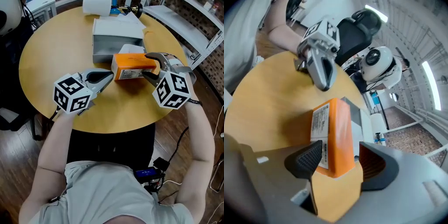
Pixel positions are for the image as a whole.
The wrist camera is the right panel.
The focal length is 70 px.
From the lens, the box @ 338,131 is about 10.6 cm away.
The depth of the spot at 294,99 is 16.1 cm.
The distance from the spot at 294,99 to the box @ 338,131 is 14.1 cm.
